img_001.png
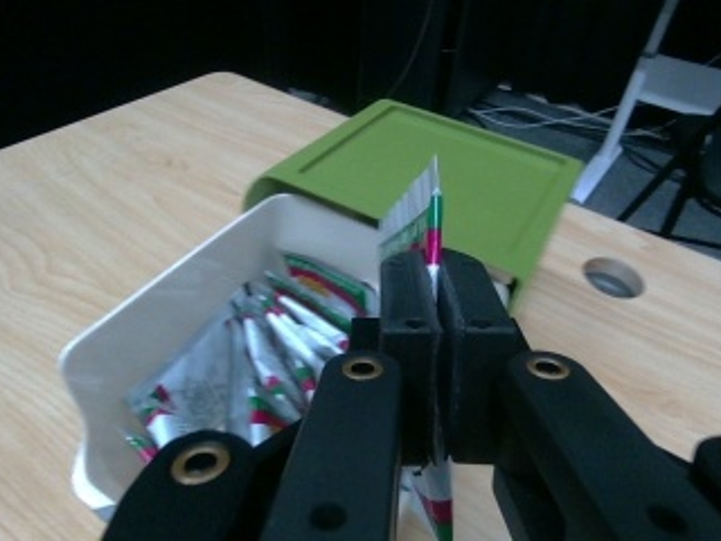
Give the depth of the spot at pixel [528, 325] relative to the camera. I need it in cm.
35.7 cm
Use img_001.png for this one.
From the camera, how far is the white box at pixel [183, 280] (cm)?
22.4 cm
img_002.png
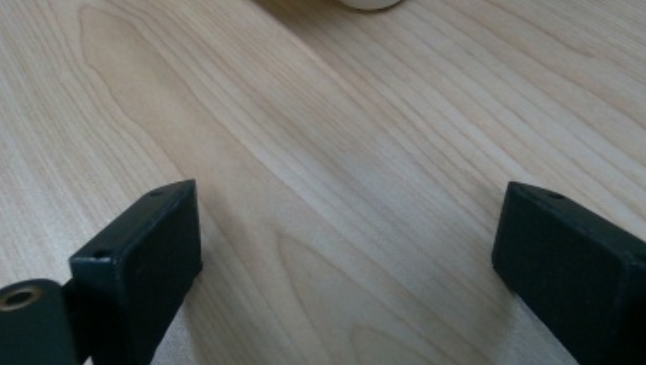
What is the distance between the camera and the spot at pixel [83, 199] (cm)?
10.8 cm
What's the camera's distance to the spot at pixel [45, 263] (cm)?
9.8 cm
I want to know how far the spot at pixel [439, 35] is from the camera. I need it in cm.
14.4 cm
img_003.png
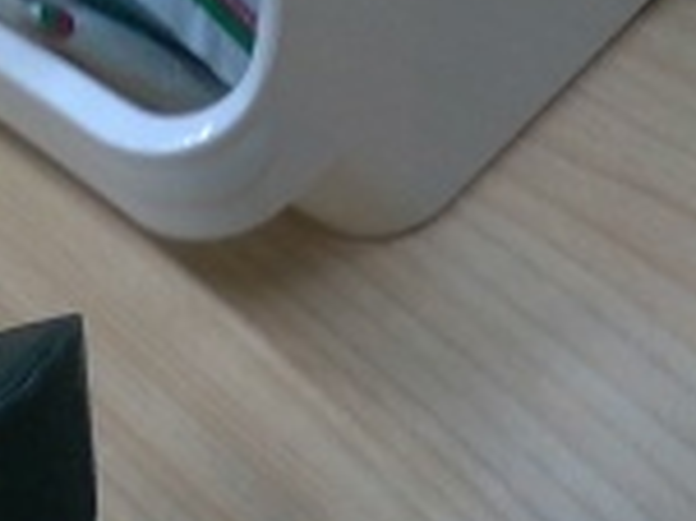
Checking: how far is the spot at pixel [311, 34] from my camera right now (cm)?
12.5 cm
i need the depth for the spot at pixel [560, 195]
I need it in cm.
19.2 cm
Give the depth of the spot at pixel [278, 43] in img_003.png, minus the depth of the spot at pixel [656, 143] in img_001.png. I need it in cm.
-177.8 cm
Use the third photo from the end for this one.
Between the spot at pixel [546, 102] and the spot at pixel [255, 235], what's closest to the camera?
the spot at pixel [255, 235]
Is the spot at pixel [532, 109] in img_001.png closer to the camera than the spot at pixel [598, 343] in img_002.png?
no
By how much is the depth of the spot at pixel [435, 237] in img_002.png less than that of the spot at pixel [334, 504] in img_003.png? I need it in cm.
4.9 cm
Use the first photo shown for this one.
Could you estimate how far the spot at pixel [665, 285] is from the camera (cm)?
39.8 cm
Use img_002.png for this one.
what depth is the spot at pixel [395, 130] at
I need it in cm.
12.2 cm
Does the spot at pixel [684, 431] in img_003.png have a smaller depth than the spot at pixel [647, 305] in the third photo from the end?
yes
